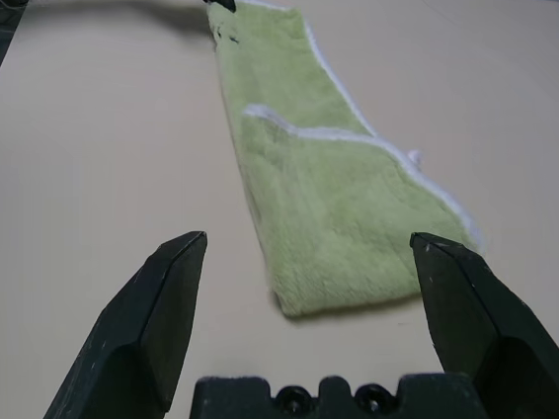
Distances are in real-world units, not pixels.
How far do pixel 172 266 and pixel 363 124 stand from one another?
0.271 m

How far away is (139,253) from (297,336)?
9.7 centimetres

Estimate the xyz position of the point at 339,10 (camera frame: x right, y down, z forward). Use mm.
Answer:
(87, -290, 568)

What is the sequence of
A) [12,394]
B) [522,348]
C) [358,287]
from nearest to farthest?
1. [522,348]
2. [12,394]
3. [358,287]

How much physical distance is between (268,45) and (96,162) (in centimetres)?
23.6

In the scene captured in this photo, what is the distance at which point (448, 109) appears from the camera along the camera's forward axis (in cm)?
41.7

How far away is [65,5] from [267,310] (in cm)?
40.4

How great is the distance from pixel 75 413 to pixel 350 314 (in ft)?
0.562

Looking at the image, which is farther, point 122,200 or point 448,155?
point 448,155

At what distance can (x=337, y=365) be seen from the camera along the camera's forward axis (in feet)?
0.635

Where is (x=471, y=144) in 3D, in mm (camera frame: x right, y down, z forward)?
(183, -62, 375)

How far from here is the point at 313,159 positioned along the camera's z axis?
27.5cm

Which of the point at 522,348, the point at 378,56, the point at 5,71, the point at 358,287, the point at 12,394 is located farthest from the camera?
the point at 378,56

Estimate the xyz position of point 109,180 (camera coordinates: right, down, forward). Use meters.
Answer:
(-0.109, -0.019, 0.245)

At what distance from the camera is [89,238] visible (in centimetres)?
21.2

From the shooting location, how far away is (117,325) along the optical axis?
0.077 meters

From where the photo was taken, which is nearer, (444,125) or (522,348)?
(522,348)

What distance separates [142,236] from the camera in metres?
0.220

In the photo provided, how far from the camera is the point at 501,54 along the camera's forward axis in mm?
579

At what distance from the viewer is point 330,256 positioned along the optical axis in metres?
0.219

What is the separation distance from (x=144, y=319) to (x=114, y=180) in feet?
0.618

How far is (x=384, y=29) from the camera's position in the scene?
1.814ft

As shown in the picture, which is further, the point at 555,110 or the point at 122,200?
the point at 555,110
